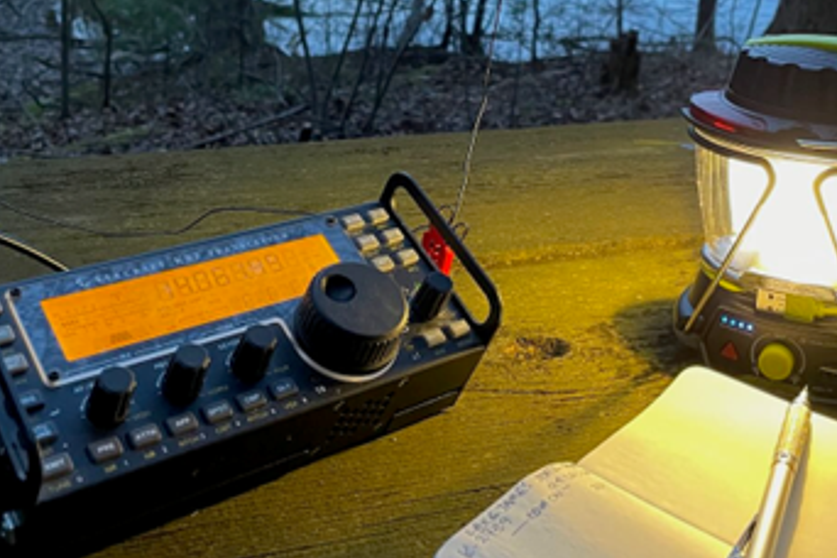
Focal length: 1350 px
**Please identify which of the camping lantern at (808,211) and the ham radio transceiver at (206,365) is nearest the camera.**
The ham radio transceiver.

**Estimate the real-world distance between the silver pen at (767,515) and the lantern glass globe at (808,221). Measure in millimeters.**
172 millimeters.

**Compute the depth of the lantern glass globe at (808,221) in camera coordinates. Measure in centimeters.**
64.2 centimeters.

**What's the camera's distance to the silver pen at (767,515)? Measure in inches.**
20.1 inches.

